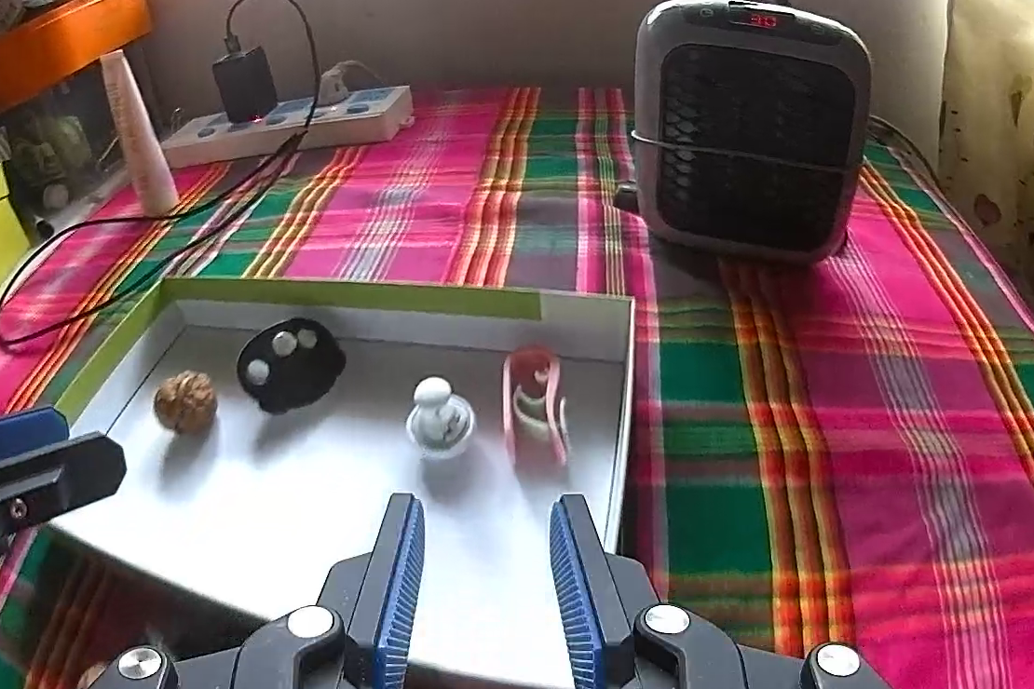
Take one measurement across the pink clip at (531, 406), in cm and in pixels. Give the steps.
Real size ≈ 2.2 cm
Edge pixels: (503, 408), (563, 405)
Apparent size = √((563 − 503)² + (408 − 405)²) = 60 px
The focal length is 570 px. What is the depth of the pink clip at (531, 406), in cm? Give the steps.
Depth = focal length × real size / apparent size = 570 × 2.2 / 60 = 20.9 cm
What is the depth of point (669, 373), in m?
0.23
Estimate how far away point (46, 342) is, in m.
0.31
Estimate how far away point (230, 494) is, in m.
0.21
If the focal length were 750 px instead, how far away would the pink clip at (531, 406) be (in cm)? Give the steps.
Depth = focal length × real size / apparent size = 750 × 2.2 / 60 = 27.5 cm
